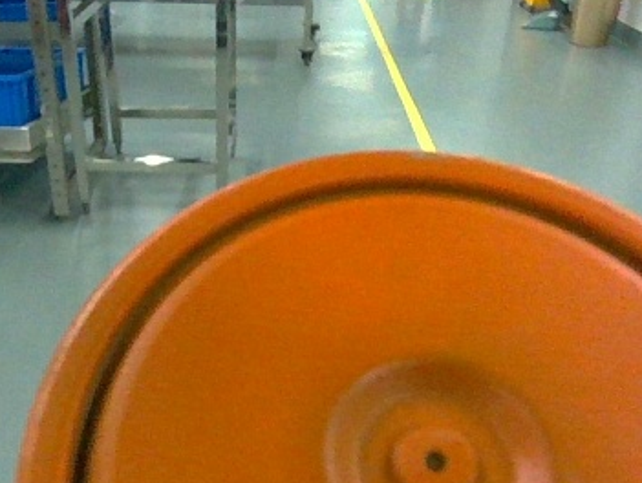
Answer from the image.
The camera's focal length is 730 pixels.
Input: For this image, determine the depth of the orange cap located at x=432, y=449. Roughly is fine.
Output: Maybe 8 centimeters.
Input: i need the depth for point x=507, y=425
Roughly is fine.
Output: It's 9 centimeters away.
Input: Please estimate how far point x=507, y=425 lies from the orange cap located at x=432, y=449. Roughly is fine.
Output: Around 1 centimeter, point to point.
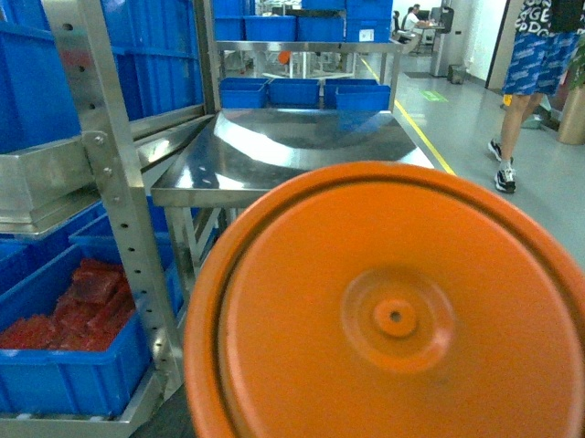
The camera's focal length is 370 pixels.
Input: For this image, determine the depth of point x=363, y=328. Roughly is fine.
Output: Maybe 13 centimeters.
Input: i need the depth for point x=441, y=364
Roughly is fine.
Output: It's 12 centimeters away.
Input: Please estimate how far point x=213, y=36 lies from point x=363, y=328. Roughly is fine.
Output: Around 113 centimeters, point to point.
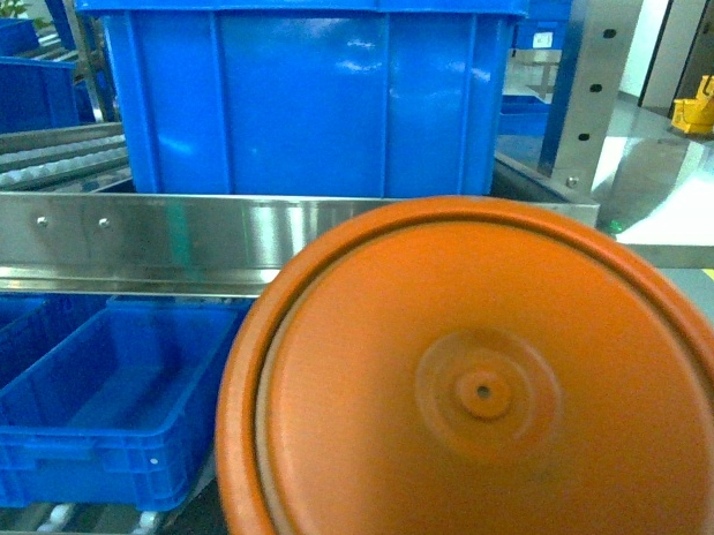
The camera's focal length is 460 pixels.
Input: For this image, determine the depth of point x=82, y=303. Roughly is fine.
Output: Maybe 126 centimeters.
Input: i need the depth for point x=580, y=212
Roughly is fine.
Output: It's 41 centimeters away.
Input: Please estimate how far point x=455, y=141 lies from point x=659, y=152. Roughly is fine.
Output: Around 92 centimeters, point to point.
